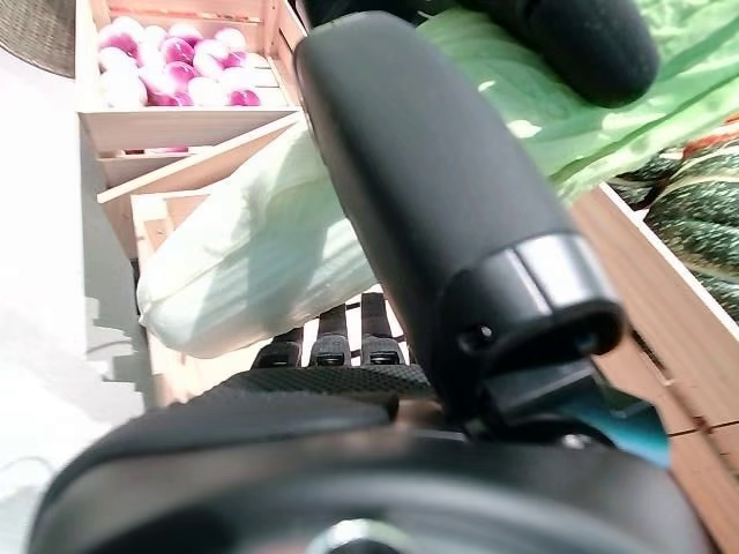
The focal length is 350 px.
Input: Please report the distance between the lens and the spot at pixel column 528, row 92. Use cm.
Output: 10.9 centimeters.
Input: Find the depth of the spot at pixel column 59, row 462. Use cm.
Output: 57.5 centimeters.
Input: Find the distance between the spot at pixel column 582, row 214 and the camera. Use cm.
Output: 34.7 centimeters.
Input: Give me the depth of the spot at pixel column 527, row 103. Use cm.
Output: 10.9 centimeters.
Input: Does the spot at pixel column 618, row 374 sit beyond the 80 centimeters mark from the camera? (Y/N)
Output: N.
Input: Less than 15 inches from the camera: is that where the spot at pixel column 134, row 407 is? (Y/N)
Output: N.
